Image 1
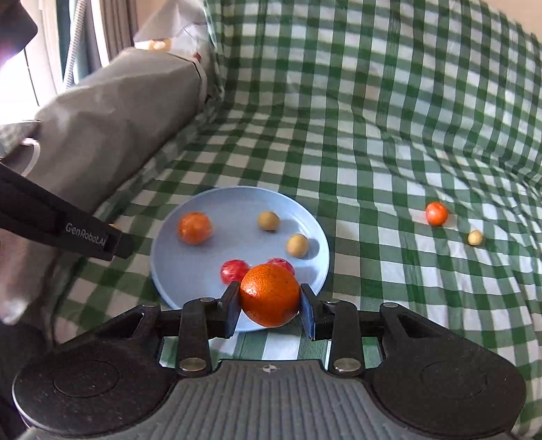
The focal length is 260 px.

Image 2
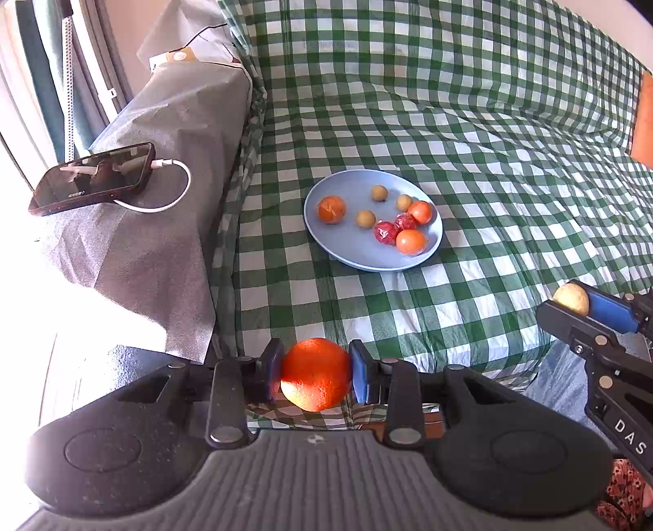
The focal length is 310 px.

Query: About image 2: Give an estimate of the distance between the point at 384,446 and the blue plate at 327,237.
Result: Roughly 0.355 metres.
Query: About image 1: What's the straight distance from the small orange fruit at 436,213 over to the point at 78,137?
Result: Looks like 0.522 metres.
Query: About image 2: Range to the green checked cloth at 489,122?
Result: 0.628 metres or so.
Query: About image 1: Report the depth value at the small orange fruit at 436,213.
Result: 0.344 metres, roughly.
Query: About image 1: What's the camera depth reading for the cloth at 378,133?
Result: Maybe 0.502 metres.
